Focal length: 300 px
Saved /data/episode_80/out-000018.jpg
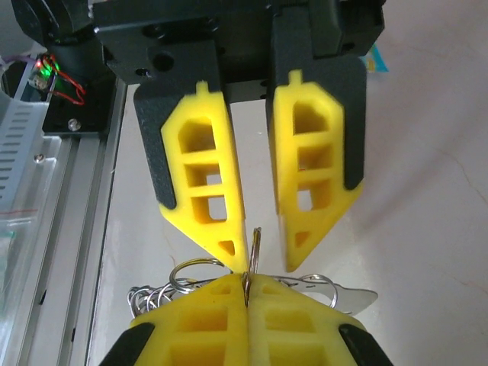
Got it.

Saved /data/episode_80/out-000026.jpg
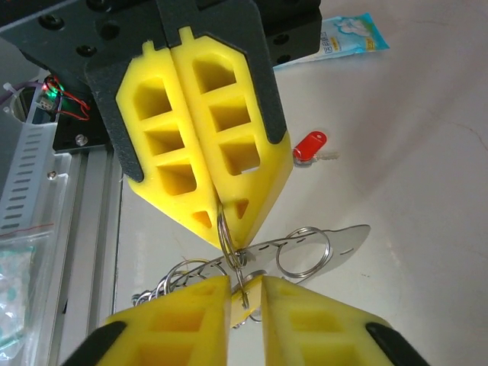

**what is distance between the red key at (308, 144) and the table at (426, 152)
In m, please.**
Roughly 0.134 m.

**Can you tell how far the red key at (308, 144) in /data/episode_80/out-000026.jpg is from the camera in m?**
Roughly 0.342 m.

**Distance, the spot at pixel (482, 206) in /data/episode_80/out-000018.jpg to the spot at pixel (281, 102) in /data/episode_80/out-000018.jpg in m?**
Roughly 0.367 m.

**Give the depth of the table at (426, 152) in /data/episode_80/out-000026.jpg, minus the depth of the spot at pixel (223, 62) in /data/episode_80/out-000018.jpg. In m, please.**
0.229 m.

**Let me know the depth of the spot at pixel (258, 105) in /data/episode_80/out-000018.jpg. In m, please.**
Roughly 0.388 m.

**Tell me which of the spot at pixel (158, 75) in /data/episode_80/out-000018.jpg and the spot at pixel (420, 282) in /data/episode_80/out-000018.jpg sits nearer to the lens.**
The spot at pixel (158, 75) in /data/episode_80/out-000018.jpg.

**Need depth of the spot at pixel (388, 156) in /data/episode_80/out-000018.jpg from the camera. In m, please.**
Roughly 0.365 m.

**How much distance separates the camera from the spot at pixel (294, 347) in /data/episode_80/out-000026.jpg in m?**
Roughly 0.056 m.

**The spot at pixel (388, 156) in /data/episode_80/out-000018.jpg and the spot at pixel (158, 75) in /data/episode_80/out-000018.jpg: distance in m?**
Roughly 0.342 m.

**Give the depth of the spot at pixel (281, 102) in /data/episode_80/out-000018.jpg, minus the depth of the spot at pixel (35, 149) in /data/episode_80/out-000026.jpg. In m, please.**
-0.266 m.

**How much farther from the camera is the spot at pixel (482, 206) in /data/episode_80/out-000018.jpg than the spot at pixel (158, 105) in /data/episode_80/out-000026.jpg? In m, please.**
0.246 m.

